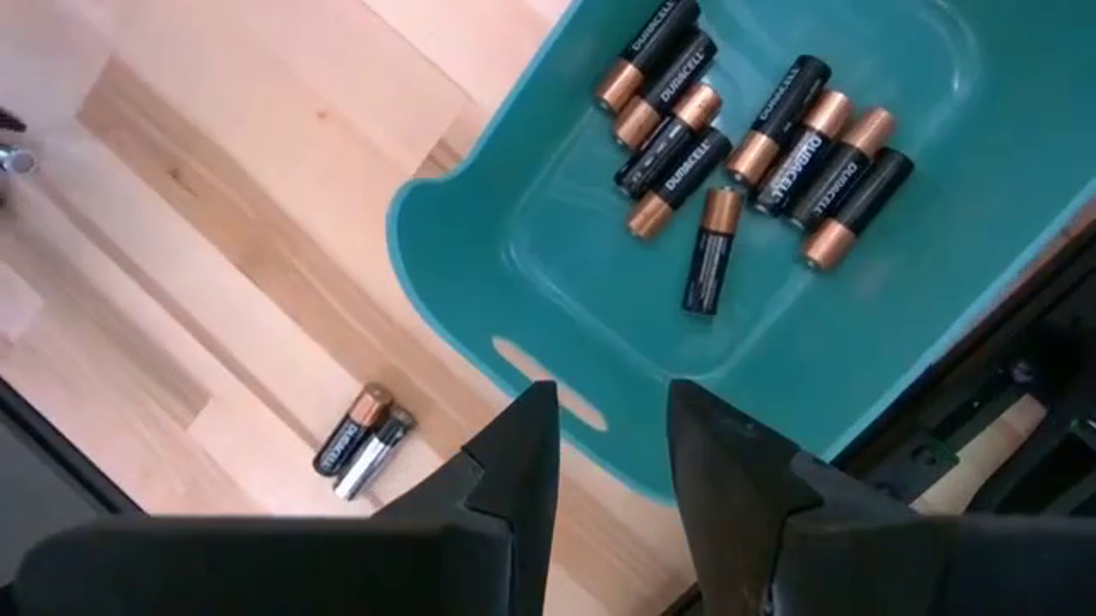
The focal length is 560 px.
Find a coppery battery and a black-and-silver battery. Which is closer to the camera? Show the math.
Coppery battery: pixel (682, 125), depth ≈ 21.1 cm
Black-and-silver battery: pixel (363, 469), depth ≈ 25.4 cm
Depths: 21.1 < 25.4
Closer: coppery battery
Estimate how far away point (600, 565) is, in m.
0.25
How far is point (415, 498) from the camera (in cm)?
6.3
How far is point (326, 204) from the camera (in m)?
0.25
